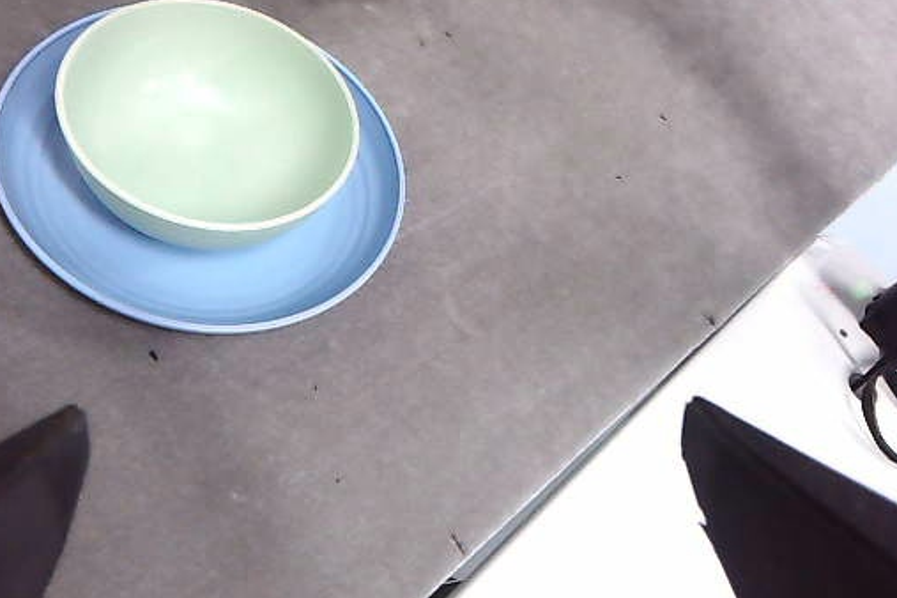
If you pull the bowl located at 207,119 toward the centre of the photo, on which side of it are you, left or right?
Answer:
right
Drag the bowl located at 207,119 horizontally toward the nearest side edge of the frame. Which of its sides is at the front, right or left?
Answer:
left
